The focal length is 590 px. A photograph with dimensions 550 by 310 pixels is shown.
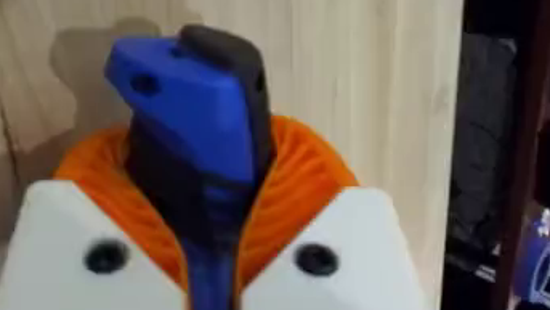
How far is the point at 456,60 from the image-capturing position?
1.346 feet

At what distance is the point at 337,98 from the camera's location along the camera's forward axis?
0.307 m

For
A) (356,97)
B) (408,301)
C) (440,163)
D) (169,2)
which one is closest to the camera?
(408,301)

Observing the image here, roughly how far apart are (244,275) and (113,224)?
1.36 inches

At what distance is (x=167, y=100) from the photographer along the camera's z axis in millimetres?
154

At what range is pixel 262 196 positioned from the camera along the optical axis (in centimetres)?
15.8

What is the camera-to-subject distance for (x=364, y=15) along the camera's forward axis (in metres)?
0.306

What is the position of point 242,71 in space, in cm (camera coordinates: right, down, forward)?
(-0.9, -2.2, 15.5)

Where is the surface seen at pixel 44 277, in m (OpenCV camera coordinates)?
(-0.051, 0.027, 0.128)

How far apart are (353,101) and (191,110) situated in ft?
0.588

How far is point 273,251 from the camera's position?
0.143 meters

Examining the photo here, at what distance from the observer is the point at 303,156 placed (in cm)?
17.0

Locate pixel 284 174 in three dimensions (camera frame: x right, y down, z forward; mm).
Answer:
(2, 5, 165)

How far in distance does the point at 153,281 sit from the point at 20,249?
3.3 cm

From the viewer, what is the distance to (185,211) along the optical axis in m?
0.168

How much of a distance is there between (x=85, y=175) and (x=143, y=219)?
2.3 cm

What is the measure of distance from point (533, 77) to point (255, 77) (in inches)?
35.87

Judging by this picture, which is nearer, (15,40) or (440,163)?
(15,40)

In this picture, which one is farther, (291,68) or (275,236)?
(291,68)

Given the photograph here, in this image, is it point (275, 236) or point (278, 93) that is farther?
point (278, 93)

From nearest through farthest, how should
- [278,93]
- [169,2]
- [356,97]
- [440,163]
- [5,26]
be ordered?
[5,26] < [169,2] < [278,93] < [356,97] < [440,163]

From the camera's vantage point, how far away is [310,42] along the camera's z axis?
27.6 cm

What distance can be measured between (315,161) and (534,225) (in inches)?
41.18
